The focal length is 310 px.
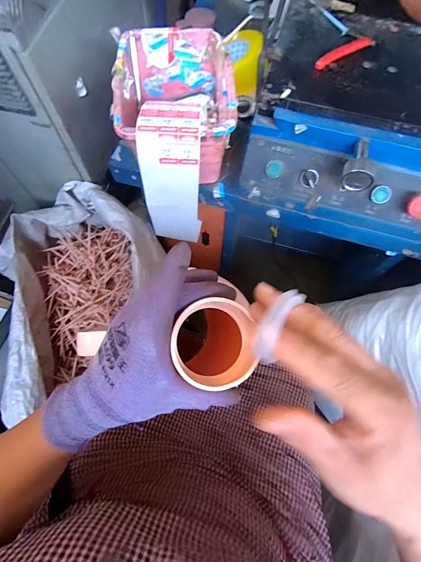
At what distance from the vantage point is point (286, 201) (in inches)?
20.86

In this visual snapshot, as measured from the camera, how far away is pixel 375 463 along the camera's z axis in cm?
16.2

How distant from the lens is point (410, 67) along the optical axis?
45.0 cm

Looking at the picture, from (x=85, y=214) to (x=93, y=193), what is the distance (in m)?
0.101

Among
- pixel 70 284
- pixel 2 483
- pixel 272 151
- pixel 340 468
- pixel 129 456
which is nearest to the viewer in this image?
pixel 340 468

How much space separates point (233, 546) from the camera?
0.987ft

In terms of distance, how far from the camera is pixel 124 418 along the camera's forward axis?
0.783 ft

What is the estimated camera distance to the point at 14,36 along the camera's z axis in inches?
16.60

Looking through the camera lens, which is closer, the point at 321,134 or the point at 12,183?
the point at 321,134

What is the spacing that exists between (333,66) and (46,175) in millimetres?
648

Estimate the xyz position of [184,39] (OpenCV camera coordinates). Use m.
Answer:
(-0.043, -0.393, 0.496)

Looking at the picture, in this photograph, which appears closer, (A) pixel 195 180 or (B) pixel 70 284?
(A) pixel 195 180

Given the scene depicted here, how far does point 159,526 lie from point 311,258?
33.66 inches

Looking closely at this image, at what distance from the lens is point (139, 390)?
0.232m

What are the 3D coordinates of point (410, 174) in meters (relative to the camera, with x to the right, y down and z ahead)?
(0.298, -0.158, 0.455)

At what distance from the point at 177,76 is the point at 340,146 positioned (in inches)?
12.40

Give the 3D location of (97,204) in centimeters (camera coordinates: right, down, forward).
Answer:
(-25.6, -17.3, 69.3)

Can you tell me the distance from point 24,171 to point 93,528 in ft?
2.432

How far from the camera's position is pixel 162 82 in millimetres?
550

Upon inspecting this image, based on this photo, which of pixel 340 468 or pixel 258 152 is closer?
pixel 340 468

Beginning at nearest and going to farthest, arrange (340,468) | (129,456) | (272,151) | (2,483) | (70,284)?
(340,468) → (2,483) → (129,456) → (272,151) → (70,284)

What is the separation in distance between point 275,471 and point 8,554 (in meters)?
0.345

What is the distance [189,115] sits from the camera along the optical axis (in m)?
0.444
